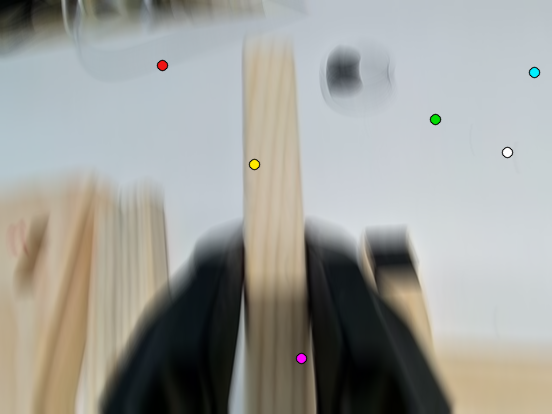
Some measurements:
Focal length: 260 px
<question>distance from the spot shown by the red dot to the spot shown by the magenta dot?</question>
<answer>28.5 cm</answer>
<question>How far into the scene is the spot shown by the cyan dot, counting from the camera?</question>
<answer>19.5 cm</answer>
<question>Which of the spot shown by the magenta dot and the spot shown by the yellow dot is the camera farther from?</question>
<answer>the spot shown by the yellow dot</answer>
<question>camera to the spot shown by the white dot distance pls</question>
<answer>16.9 cm</answer>
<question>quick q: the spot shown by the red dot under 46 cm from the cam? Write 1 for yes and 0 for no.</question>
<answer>1</answer>
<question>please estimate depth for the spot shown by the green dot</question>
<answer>18.8 cm</answer>
